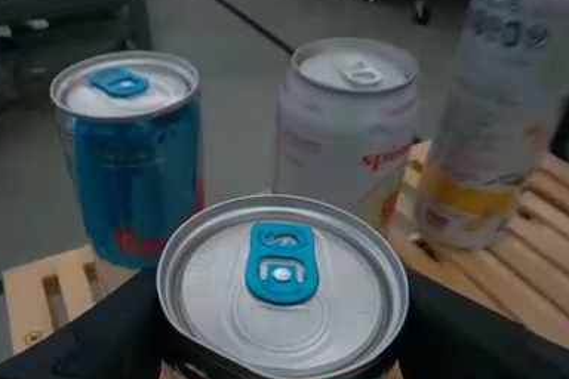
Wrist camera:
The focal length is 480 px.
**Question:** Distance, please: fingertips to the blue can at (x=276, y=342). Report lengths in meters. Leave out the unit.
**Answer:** 0.027

